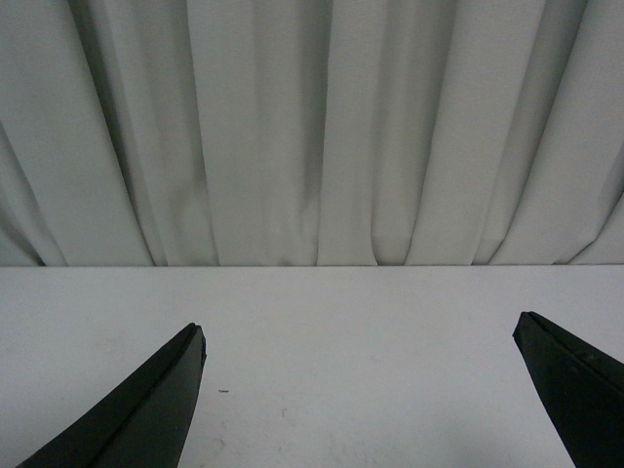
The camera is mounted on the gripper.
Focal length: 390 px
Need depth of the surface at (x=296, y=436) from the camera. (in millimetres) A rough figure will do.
350mm.

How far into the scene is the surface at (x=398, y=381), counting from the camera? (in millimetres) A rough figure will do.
400mm.

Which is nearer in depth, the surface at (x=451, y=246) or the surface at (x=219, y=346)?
The surface at (x=219, y=346).

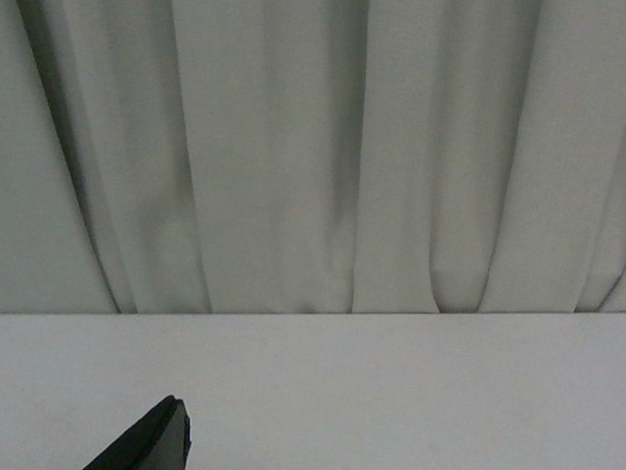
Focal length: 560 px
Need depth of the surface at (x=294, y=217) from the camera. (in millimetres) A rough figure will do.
493mm.

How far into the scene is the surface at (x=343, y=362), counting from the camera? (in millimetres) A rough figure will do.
503mm.

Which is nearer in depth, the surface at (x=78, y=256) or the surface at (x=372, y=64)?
The surface at (x=372, y=64).

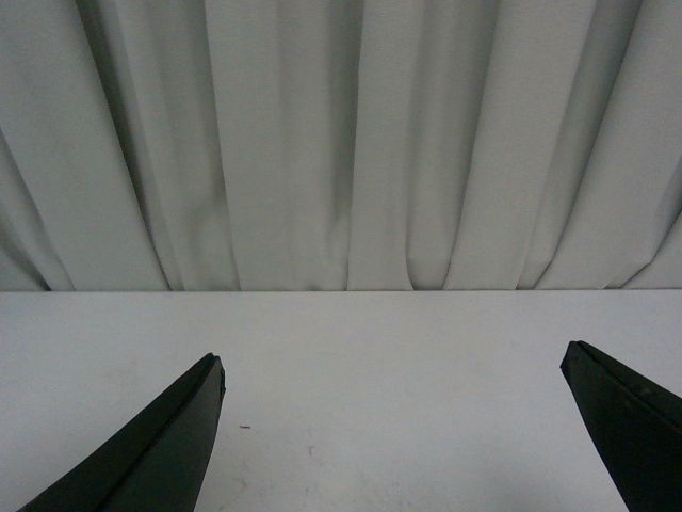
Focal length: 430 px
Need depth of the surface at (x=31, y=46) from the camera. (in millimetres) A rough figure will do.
388mm.

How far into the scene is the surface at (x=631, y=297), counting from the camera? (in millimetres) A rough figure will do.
558mm.

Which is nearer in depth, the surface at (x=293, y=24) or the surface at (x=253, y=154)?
The surface at (x=293, y=24).

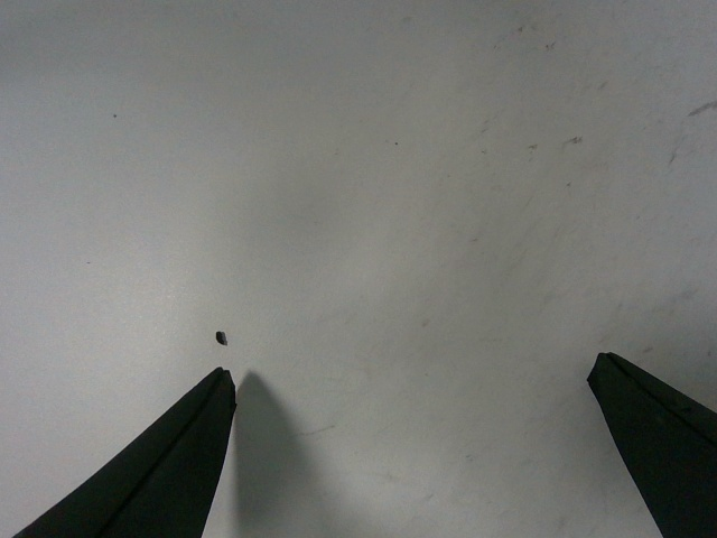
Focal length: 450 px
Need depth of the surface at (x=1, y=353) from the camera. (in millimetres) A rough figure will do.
115mm.

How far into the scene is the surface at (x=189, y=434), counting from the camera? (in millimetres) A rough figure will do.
81mm.

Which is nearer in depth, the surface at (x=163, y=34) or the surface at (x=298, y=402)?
The surface at (x=298, y=402).

